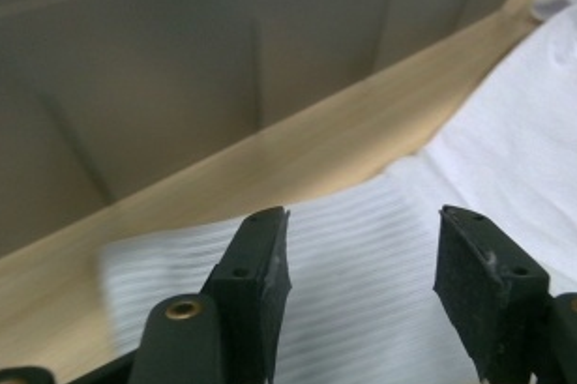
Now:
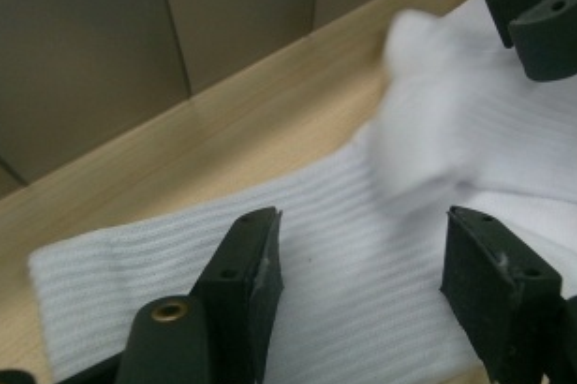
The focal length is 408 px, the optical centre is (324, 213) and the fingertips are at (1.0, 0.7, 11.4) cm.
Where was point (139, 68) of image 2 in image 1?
[223, 105]
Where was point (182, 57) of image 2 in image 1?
[259, 96]
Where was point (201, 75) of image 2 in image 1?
[272, 113]
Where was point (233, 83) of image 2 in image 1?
[296, 120]
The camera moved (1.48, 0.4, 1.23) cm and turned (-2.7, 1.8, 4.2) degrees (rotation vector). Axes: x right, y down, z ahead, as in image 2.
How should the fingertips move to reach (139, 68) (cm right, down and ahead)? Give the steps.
Same point in image 1: (223, 105)
Lens distortion: small
With the camera's turn undone = (223, 105) rotated by (2.7, -1.8, -4.2) degrees = (199, 92)
Disparity in x = 199 - 139 = 60 px
Pixels from centre = 199 - 324 = -125 px
Depth = (focal length * move right - pixels from centre * move ahead) / disparity = (408 * 1.48 - (-125) * 1.23) / 60 = (603.84 - (-153.75)) / 60 = 757.59 / 60 = 12.6 cm
Right of the camera = (x - centre x) * depth / focal length = (139 - 324) * 12.6 / 408 = -5.7 cm
Down from the camera = (y - centre y) * depth / focal length = (68 - 213) * 12.6 / 408 = -4.5 cm
Offset = (right, down, depth) - fingertips = (-5.7, -4.5, 12.6) - (1.0, 0.7, 11.4) = (-6.7, -5.2, 1.2) cm
If I closed now, would that point be between the fingertips? no
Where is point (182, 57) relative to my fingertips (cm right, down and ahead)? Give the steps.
Same point in image 1: (259, 96)
Lens distortion: small
With the camera's turn undone = (259, 96) rotated by (2.7, -1.8, -4.2) degrees = (235, 80)
Disparity in x = 235 - 182 = 53 px
Pixels from centre = 235 - 324 = -89 px
Depth = (focal length * move right - pixels from centre * move ahead) / disparity = (408 * 1.48 - (-89) * 1.23) / 53 = (603.84 - (-109.47)) / 53 = 713.31 / 53 = 13.5 cm
Right of the camera = (x - centre x) * depth / focal length = (182 - 324) * 13.5 / 408 = -4.7 cm
Down from the camera = (y - centre y) * depth / focal length = (57 - 213) * 13.5 / 408 = -5.2 cm
Offset = (right, down, depth) - fingertips = (-4.7, -5.2, 13.5) - (1.0, 0.7, 11.4) = (-5.7, -5.9, 2.1) cm
If I closed now, would that point be between the fingertips? no
